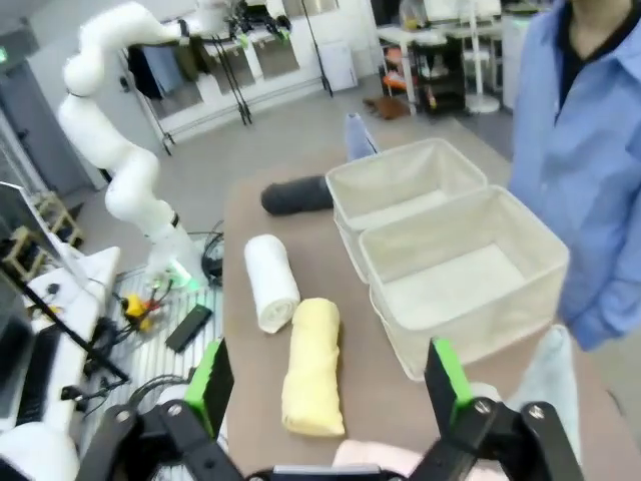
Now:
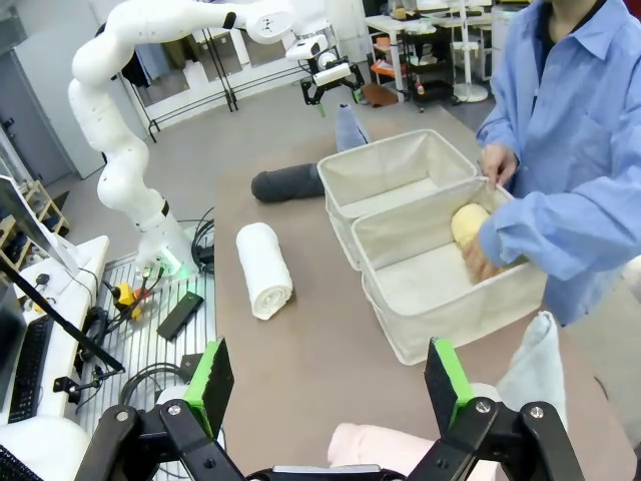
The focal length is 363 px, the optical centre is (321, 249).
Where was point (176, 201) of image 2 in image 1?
[189, 214]
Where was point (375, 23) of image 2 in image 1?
[386, 35]
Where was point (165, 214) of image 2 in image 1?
[175, 226]
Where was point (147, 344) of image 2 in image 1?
[155, 355]
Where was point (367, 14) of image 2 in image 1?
[378, 25]
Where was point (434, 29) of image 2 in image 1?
[444, 40]
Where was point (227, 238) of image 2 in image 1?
[236, 250]
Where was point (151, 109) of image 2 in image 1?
[165, 122]
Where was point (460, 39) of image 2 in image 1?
[470, 49]
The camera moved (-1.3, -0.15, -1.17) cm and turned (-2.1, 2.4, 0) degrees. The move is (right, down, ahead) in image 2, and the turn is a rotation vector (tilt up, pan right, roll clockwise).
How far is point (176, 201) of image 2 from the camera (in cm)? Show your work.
In image 1: (189, 214)
Lens distortion: too large to triangulate
Depth: about 275.1 cm
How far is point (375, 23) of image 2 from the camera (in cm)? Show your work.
In image 1: (386, 35)
Lens distortion: too large to triangulate
Depth: about 289.6 cm
